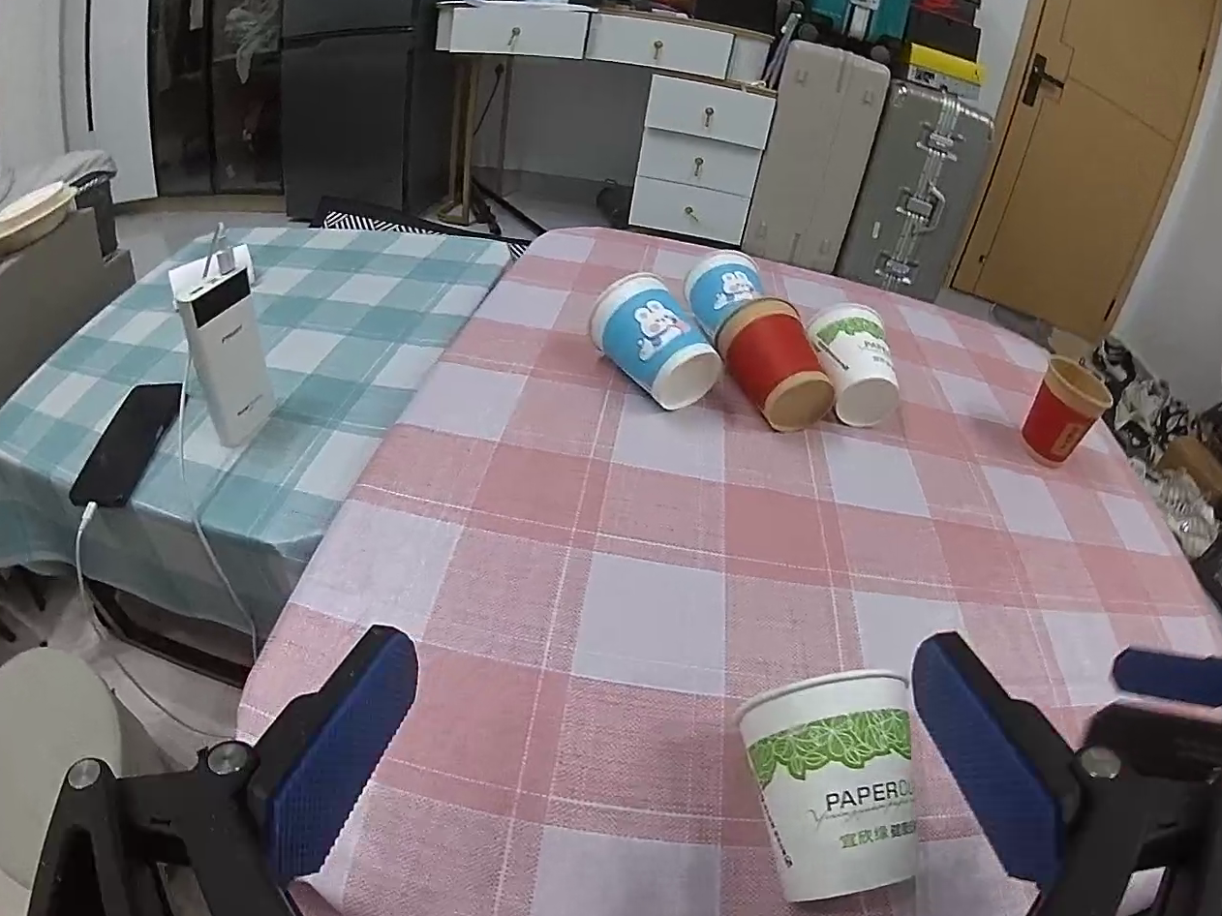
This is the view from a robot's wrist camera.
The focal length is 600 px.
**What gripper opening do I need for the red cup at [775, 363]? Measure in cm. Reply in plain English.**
Measured across, the red cup at [775, 363] comes to 6.5 centimeters.

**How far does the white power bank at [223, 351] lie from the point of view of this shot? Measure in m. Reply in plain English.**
The white power bank at [223, 351] has a depth from the camera of 0.397 meters.

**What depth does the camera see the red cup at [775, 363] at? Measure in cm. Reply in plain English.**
The camera sees the red cup at [775, 363] at a depth of 42.2 centimeters.

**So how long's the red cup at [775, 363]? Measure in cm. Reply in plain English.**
The length of the red cup at [775, 363] is about 10.3 centimeters.

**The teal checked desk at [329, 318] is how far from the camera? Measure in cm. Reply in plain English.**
The teal checked desk at [329, 318] has a depth from the camera of 62.2 centimeters.

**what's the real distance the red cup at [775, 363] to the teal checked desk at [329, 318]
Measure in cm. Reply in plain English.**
A string stretched from the red cup at [775, 363] to the teal checked desk at [329, 318] would measure 53.2 centimeters.

